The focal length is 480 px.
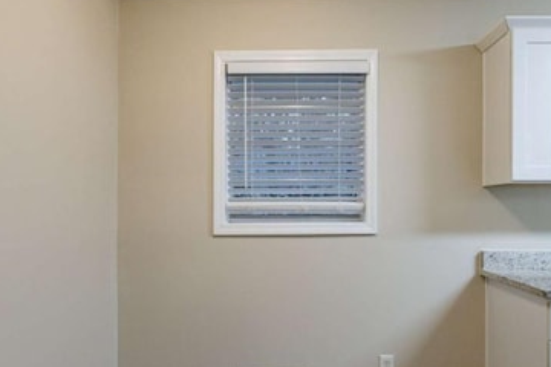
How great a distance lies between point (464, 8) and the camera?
2694mm

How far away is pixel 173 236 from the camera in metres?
2.69

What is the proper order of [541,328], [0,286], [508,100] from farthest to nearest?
[508,100]
[541,328]
[0,286]

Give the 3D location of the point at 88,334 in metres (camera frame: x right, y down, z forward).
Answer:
(-0.90, 0.73, 2.31)

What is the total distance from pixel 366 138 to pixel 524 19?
94 cm

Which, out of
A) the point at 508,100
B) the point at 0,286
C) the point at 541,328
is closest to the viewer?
the point at 0,286

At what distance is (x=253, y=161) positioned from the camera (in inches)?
108

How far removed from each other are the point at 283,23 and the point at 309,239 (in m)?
1.20

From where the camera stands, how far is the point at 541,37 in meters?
2.31

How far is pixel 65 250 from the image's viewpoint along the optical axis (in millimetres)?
2102

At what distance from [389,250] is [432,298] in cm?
36

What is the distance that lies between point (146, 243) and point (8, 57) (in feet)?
4.11

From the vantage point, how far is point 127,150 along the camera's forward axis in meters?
2.72

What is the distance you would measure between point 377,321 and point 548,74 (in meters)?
1.53

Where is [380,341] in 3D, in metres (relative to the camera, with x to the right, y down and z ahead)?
(0.59, 0.88, 2.61)

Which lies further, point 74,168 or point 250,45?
point 250,45

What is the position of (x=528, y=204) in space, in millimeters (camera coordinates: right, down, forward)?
(1394, 117, 2598)

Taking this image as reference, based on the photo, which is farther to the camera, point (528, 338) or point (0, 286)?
point (528, 338)

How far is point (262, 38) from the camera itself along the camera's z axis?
2717 millimetres

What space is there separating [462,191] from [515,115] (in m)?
0.51

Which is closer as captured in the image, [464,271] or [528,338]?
[528,338]

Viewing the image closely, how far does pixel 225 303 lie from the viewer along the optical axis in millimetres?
2655

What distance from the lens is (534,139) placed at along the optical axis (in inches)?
90.6
